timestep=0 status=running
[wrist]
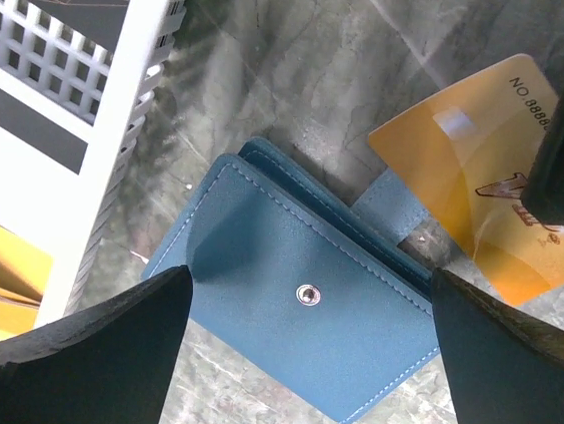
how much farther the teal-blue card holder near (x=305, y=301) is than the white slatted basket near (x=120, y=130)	4.3 cm
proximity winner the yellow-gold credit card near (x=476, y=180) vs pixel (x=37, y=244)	the yellow-gold credit card near (x=476, y=180)
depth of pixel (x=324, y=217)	14.3 cm
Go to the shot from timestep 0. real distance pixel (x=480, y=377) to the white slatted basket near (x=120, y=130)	10.5 cm
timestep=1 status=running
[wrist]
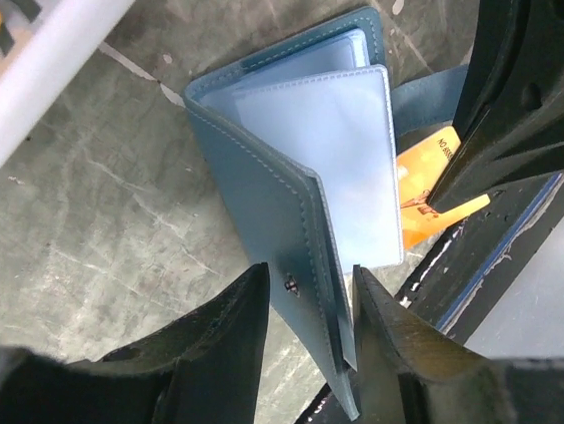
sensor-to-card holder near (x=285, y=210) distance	11.5 cm
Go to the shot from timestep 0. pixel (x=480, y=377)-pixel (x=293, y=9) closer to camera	pixel (x=480, y=377)
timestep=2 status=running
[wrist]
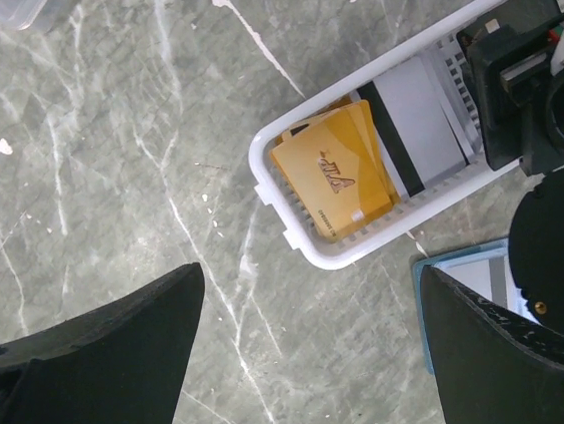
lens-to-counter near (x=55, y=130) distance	31.2 cm
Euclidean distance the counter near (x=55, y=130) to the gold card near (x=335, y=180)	19.4 cm
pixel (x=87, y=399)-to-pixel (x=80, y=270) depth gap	24.9 cm
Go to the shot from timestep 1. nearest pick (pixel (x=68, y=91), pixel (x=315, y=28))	pixel (x=68, y=91)
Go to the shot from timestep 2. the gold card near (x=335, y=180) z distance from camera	29.1 cm
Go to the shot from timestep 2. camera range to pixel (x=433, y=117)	29.4 cm
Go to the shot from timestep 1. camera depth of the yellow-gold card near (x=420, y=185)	18.1 cm
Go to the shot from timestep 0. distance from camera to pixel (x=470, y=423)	10.1 cm
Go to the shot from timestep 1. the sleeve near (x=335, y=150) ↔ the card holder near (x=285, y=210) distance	5.2 cm
